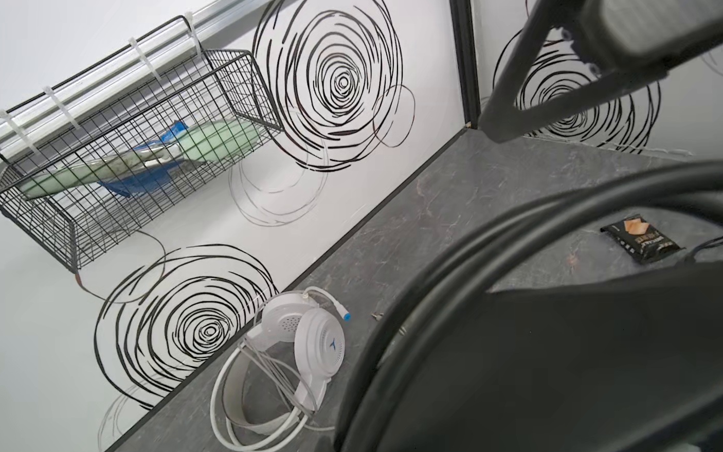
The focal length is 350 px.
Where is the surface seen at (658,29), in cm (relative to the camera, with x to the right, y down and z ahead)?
(6.1, -3.8, 7.7)

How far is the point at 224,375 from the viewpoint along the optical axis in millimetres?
516

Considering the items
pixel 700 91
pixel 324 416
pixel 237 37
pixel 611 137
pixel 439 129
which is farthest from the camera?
pixel 439 129

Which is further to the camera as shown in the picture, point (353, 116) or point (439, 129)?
point (439, 129)

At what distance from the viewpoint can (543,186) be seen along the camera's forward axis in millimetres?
637

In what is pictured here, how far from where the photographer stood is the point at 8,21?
0.376 meters

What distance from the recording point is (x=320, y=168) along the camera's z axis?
68.8cm

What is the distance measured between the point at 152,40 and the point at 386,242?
0.459 metres

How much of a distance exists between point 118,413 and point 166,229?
1.062 feet

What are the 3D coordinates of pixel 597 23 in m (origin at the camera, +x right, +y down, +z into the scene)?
(0.051, -0.041, 0.081)

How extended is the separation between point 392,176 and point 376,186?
0.048m

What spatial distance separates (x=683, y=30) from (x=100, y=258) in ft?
2.070

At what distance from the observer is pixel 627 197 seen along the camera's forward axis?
71 millimetres

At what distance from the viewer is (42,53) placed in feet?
1.307

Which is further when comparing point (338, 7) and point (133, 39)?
point (338, 7)

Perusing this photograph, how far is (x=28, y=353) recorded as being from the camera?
1.542 feet

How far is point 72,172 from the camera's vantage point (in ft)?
0.989

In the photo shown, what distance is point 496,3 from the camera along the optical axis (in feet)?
2.363

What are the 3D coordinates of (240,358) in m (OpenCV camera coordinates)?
(-0.194, 0.200, 0.529)

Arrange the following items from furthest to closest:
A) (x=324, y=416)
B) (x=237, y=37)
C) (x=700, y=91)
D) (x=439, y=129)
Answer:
(x=439, y=129) → (x=700, y=91) → (x=237, y=37) → (x=324, y=416)

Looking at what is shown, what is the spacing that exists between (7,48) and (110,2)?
121 mm

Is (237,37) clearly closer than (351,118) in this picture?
Yes

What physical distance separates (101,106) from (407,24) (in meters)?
0.554
